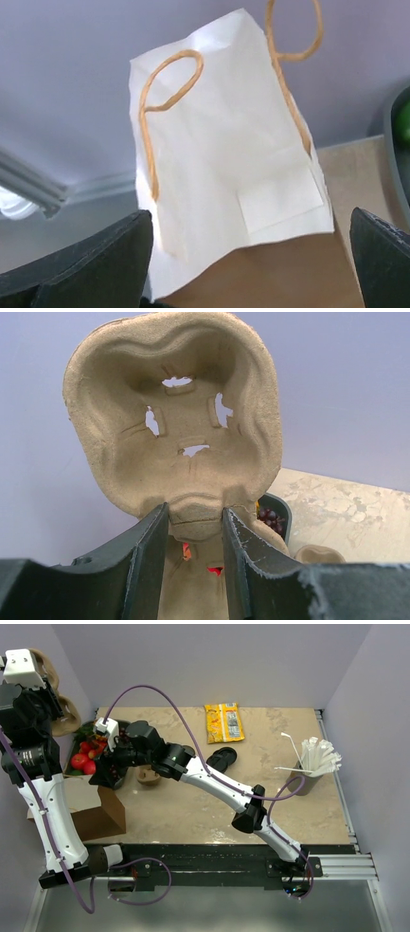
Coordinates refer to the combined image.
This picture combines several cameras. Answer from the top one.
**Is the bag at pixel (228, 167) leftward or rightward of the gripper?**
left

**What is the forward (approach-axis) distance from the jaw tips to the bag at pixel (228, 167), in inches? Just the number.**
8.1

